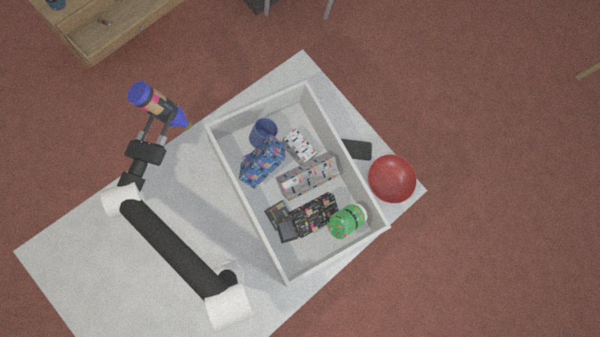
**Question:** Give me the depth of the box located at column 262, row 161.
**Answer:** Roughly 1.28 meters.

**Question:** Distance from camera: which is greater, the block located at column 286, row 232 or the spot at pixel column 436, row 290?
**Answer:** The spot at pixel column 436, row 290 is farther.

**Question:** Between the block located at column 286, row 232 and the bowl located at column 392, row 178, how far is it?
**Answer:** Straight line: 0.49 meters.

